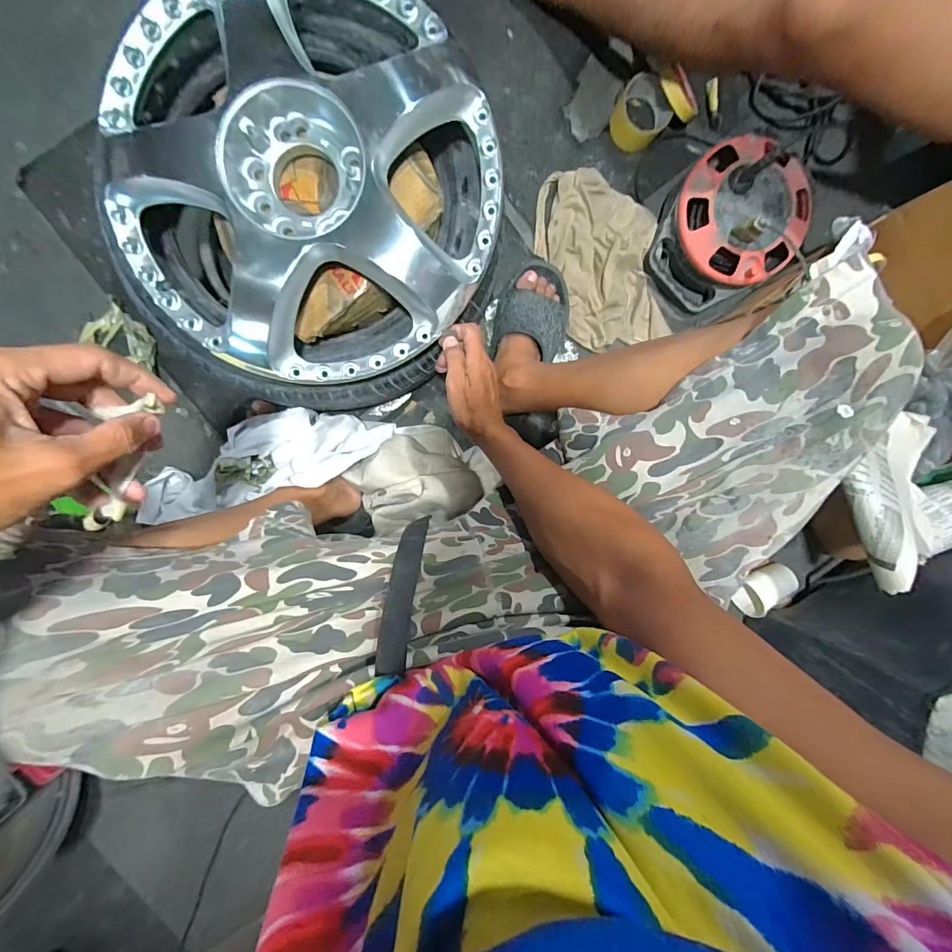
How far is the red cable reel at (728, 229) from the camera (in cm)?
66.1
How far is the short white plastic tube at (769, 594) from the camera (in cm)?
74.6
